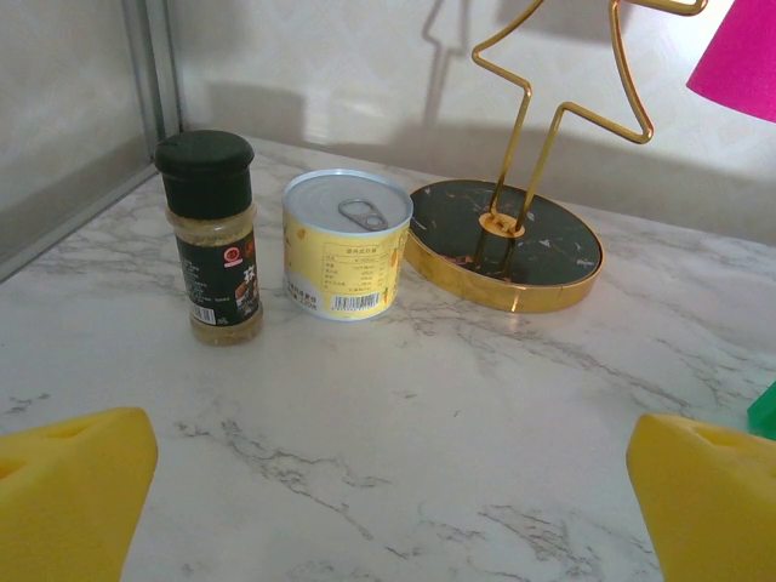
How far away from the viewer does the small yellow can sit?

Around 10.0 inches.

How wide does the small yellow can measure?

Around 2.7 inches.

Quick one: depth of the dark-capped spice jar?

Around 8.3 inches.

